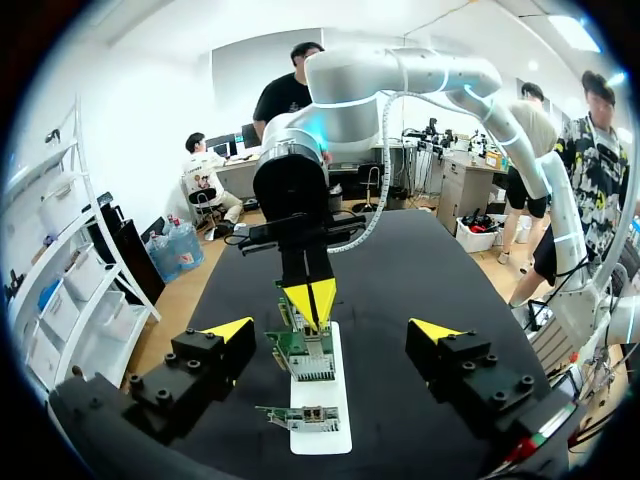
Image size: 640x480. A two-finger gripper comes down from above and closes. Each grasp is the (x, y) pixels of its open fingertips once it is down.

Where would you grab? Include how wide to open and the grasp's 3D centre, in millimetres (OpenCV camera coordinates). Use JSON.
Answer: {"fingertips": [[262, 341], [337, 324]], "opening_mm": 81, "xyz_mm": [-30, 91, 200]}

